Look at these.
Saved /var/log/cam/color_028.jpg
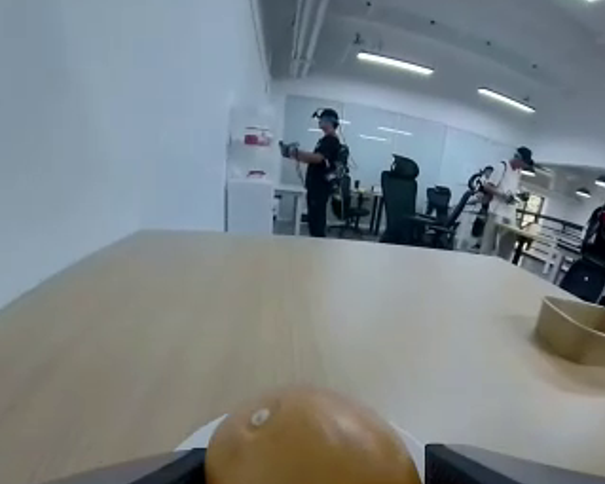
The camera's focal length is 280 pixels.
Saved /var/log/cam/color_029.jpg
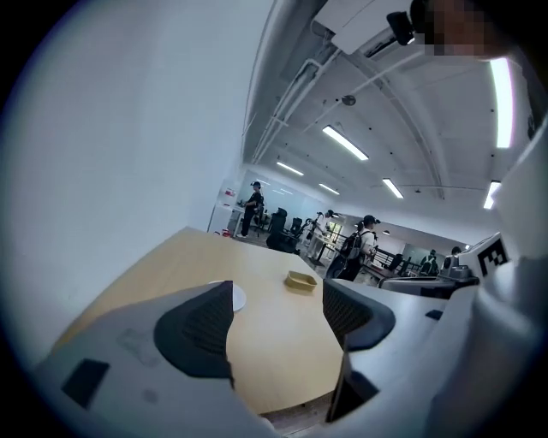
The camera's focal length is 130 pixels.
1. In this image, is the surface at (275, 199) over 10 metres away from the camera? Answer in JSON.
{"answer": false}
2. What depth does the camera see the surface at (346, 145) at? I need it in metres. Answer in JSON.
{"answer_m": 2.09}
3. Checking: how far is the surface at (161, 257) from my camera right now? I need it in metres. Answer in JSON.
{"answer_m": 0.42}
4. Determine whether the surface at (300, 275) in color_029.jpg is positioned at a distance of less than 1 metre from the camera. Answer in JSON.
{"answer": true}
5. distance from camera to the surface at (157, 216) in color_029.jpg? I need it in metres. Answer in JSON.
{"answer_m": 0.44}
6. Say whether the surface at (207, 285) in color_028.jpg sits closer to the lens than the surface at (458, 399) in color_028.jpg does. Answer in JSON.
{"answer": false}
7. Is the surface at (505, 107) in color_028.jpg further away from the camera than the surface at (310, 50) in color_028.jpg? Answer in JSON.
{"answer": true}
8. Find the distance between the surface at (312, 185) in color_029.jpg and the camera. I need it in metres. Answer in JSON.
{"answer_m": 5.16}
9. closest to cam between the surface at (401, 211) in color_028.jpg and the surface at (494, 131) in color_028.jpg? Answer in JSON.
{"answer": "surface at (401, 211) in color_028.jpg"}
